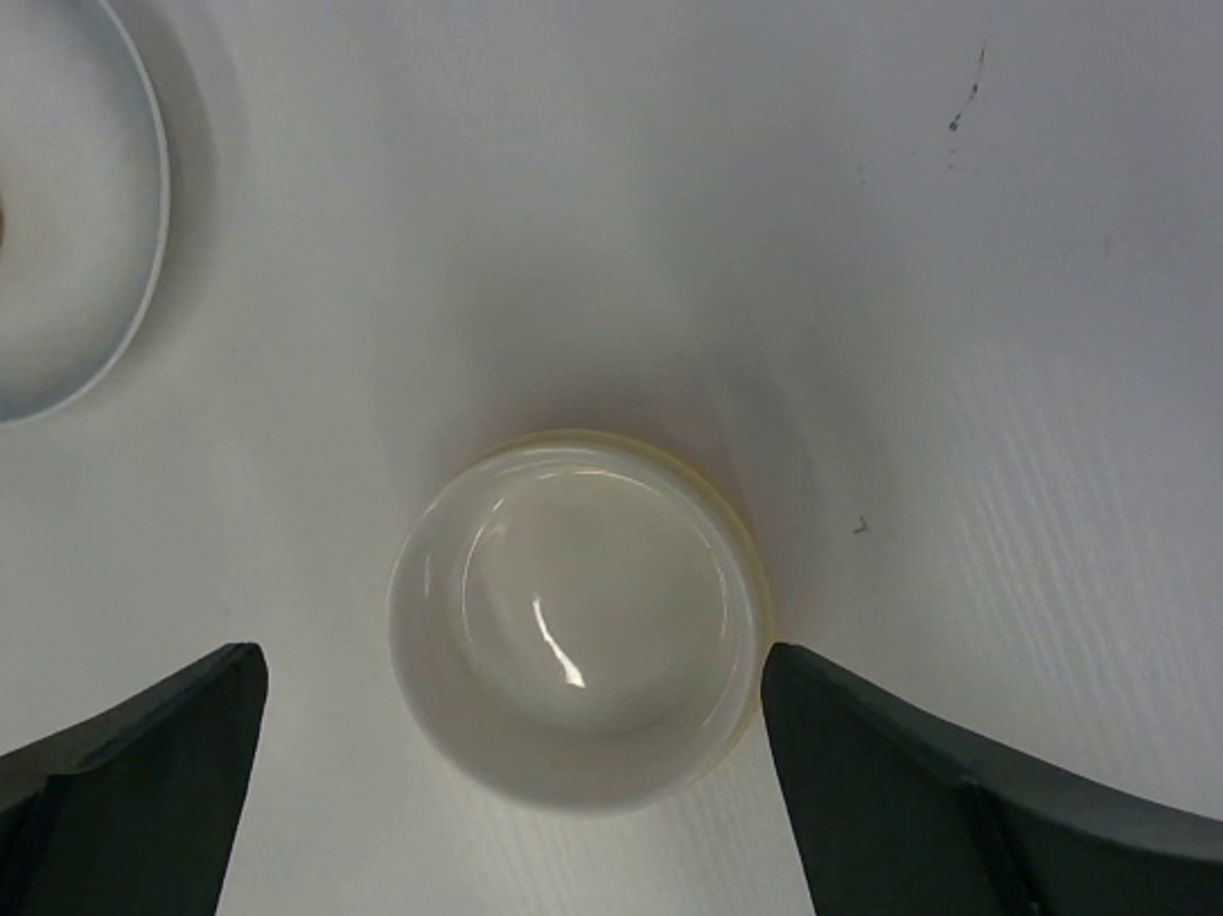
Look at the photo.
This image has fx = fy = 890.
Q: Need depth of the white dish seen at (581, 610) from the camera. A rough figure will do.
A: 30 centimeters
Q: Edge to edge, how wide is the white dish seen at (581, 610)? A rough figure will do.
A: 12 centimeters
